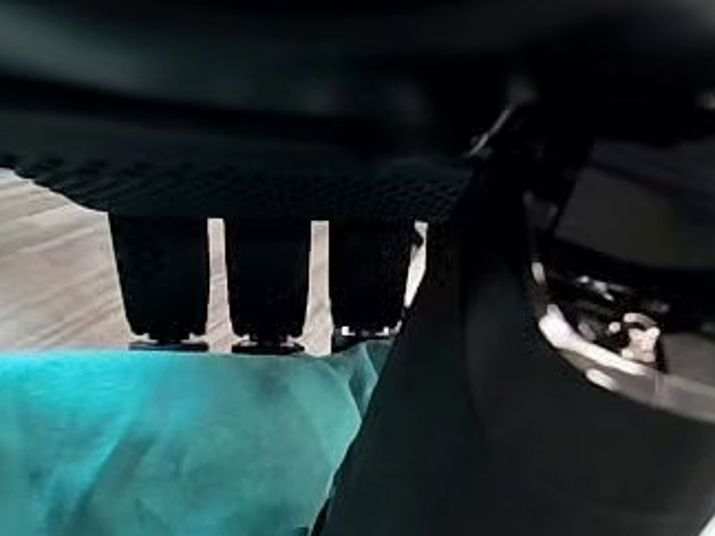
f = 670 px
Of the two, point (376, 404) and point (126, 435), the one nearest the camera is point (376, 404).
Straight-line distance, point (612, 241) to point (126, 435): 2.8 inches.
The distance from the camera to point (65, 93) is 2.2 inches.
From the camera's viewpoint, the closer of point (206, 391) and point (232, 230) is point (206, 391).
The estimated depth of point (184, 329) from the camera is 5.3 inches.
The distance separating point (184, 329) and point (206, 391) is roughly 1.3 inches.
